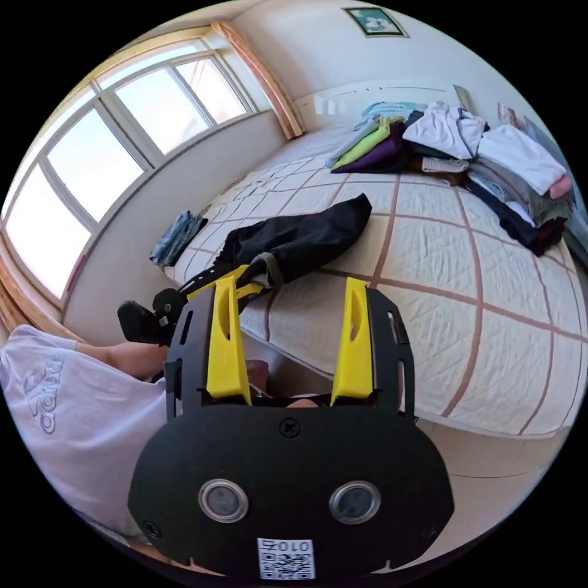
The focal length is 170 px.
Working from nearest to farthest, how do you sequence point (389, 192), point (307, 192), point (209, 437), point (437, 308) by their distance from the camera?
point (209, 437) → point (437, 308) → point (389, 192) → point (307, 192)

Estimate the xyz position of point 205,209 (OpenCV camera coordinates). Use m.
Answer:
(-0.681, -0.684, 1.088)

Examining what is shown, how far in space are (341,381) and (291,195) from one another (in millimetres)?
694

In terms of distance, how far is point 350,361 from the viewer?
0.225 feet

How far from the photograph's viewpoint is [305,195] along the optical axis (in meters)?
0.550

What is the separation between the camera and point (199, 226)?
2.863 ft

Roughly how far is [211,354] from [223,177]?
5.475ft

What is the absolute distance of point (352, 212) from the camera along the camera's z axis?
1.086 feet

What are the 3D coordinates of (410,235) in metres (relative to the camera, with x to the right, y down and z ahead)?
(0.237, -0.133, 0.290)

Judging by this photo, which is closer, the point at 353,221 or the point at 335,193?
the point at 353,221

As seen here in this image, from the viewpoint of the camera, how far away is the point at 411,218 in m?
0.311

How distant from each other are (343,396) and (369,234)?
0.360 metres

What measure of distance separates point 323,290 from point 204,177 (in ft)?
4.856

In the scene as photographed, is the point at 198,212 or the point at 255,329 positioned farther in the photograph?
the point at 198,212

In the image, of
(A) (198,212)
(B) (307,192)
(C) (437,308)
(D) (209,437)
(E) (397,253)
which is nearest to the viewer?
(D) (209,437)

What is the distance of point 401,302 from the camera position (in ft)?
0.783

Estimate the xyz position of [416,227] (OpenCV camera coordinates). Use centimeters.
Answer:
(26.1, -15.6, 29.3)

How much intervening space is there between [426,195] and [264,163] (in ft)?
4.631

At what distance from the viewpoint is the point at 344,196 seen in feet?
1.503

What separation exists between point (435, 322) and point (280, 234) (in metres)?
0.342

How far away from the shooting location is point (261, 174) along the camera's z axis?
1009 mm

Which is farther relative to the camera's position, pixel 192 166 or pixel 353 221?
pixel 192 166

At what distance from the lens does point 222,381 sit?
0.199 feet
